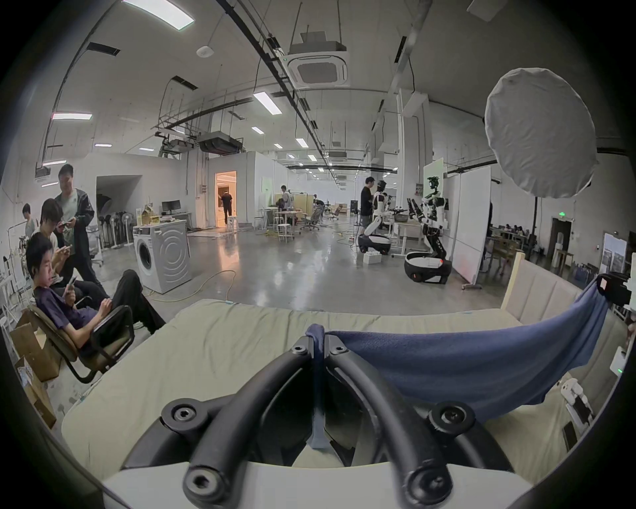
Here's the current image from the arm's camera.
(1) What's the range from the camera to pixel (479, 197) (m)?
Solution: Approximately 2.04 m
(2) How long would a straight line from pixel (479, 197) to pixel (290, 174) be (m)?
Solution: Approximately 6.42 m
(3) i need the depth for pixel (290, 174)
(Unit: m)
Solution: Approximately 6.90 m
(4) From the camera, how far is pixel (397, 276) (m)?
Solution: Approximately 2.76 m
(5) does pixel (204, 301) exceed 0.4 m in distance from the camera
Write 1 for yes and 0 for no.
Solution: 1
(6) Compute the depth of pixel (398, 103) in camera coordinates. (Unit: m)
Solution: Approximately 4.28 m
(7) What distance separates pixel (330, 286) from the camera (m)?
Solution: Approximately 2.45 m
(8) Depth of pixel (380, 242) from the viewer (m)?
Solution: Approximately 3.77 m
